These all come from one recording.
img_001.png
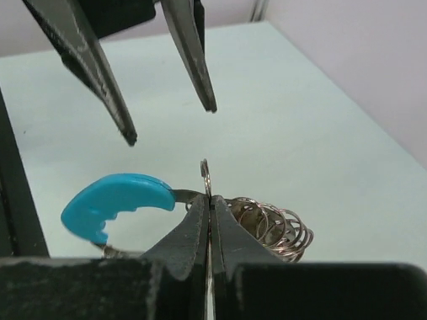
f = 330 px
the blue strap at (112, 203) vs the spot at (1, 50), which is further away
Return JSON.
{"estimate": "spot at (1, 50)"}

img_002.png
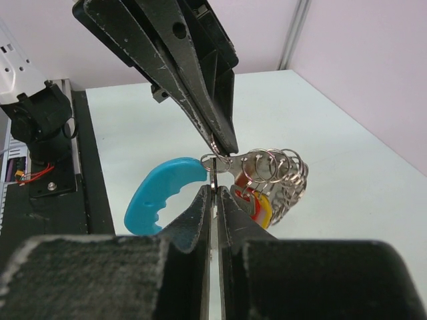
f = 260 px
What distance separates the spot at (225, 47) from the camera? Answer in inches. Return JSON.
{"estimate_in": 7.8}

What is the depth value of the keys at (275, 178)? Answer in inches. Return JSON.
{"estimate_in": 6.9}

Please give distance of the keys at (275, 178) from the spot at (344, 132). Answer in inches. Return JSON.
{"estimate_in": 24.5}

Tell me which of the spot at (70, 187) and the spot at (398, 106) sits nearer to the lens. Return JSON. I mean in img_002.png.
{"estimate": "spot at (70, 187)"}

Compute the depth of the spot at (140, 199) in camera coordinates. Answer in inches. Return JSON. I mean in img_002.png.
{"estimate_in": 7.6}

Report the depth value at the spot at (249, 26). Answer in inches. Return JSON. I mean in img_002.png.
{"estimate_in": 32.7}

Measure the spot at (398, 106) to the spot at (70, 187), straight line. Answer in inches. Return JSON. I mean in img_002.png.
{"estimate_in": 30.0}

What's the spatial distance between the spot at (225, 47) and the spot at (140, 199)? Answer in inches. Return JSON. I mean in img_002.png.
{"estimate_in": 5.2}

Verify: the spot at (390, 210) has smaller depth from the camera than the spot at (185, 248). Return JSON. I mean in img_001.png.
{"estimate": false}

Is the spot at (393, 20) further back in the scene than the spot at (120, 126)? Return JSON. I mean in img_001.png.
{"estimate": true}

